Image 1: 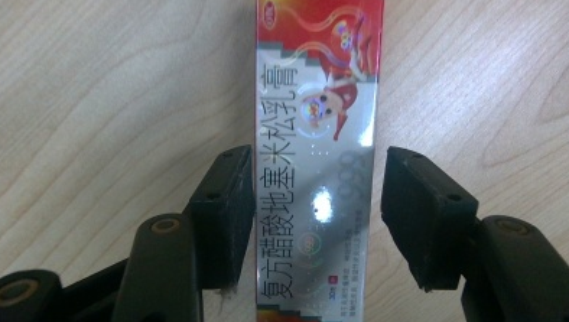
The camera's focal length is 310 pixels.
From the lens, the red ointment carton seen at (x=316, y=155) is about 87 mm away.
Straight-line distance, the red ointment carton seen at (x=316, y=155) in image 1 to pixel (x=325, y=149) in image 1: 3 mm.
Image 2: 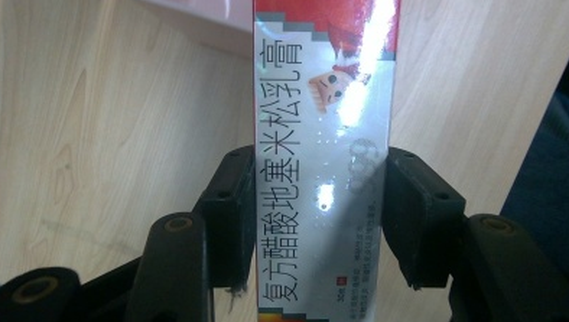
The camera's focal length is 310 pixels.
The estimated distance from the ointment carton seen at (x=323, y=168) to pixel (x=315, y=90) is 23 mm.
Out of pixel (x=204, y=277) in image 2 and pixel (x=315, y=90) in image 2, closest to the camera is pixel (x=204, y=277) in image 2.
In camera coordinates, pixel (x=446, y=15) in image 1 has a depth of 117 mm.
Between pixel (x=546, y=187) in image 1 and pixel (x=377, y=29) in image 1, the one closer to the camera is pixel (x=377, y=29) in image 1.
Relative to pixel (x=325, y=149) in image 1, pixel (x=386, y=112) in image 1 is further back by 37 mm.
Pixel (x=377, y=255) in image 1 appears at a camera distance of 135 mm.
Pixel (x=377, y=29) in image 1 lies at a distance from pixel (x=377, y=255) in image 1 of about 94 mm.
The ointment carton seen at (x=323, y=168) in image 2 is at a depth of 92 mm.
